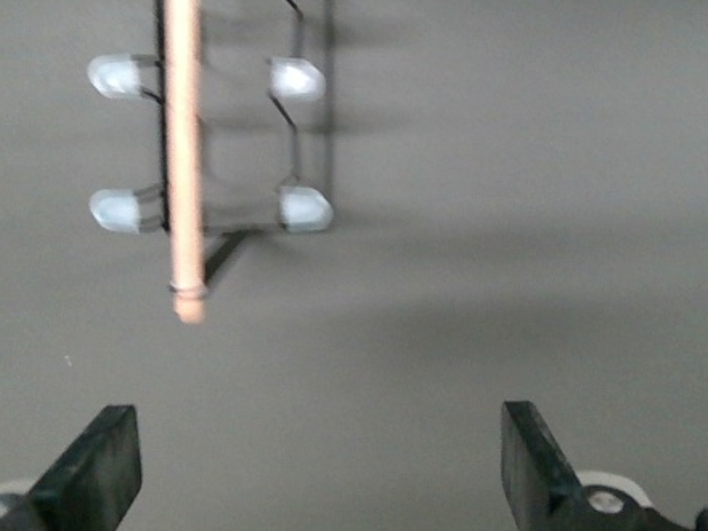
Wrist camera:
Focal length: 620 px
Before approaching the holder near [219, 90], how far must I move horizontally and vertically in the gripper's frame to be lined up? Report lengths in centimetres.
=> 10.3 cm left and 12.7 cm up
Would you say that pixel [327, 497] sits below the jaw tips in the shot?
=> yes
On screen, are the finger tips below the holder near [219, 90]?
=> yes
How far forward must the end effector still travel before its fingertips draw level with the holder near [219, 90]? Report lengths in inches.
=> 13.3 in
